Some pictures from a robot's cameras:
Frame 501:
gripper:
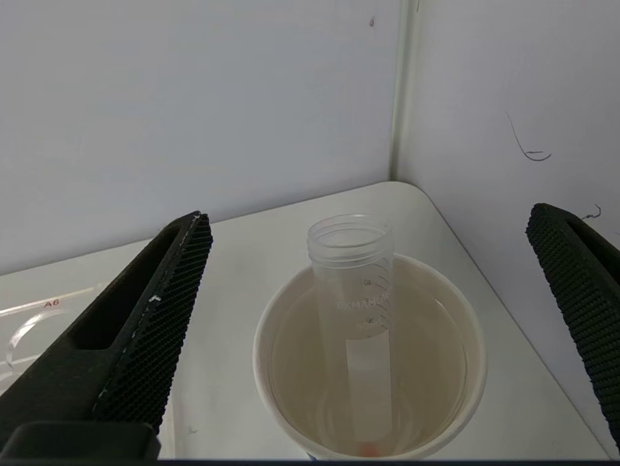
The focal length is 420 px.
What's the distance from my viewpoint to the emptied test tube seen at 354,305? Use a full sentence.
The depth of the emptied test tube seen at 354,305 is 0.157 meters.
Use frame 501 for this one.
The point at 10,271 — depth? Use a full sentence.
The distance between the lens and the point at 10,271 is 0.300 meters.
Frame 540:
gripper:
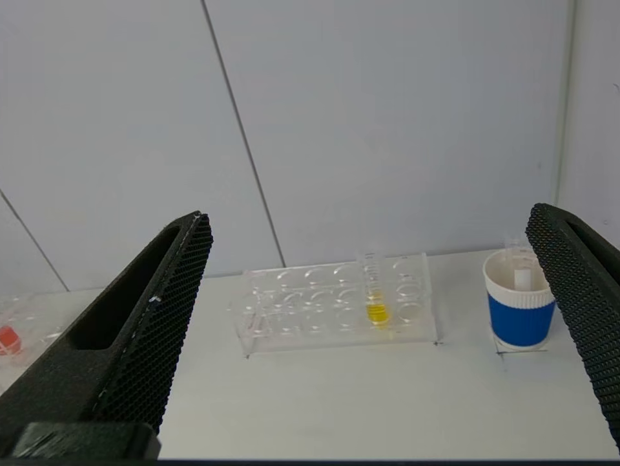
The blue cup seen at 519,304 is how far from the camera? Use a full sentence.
In this image, the depth of the blue cup seen at 519,304 is roughly 0.395 meters.
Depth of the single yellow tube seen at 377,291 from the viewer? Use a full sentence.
The range from the camera to the single yellow tube seen at 377,291 is 0.488 meters.
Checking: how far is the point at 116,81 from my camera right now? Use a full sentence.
The camera sees the point at 116,81 at a depth of 0.544 meters.
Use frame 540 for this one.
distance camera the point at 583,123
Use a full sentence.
The estimated depth of the point at 583,123 from the camera is 0.460 meters.
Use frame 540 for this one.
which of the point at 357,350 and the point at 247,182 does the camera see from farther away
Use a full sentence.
Comparing how far the point at 357,350 and the point at 247,182 are from the camera, the farther is the point at 247,182.
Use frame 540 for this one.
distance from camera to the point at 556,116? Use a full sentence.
Measured from the camera, the point at 556,116 is 0.500 meters away.
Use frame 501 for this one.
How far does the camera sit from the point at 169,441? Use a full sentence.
Along the camera's viewing axis, the point at 169,441 is 0.207 meters out.
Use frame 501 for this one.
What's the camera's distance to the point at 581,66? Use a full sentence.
The depth of the point at 581,66 is 0.149 meters.
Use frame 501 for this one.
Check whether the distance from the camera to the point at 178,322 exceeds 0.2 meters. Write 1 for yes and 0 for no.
0
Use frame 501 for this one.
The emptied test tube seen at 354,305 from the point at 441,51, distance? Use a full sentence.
The actual distance between the emptied test tube seen at 354,305 and the point at 441,51 is close to 0.164 meters.
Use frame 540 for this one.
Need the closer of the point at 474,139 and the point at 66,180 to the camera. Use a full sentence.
Of the point at 66,180 and the point at 474,139, the one nearer the lens is the point at 474,139.
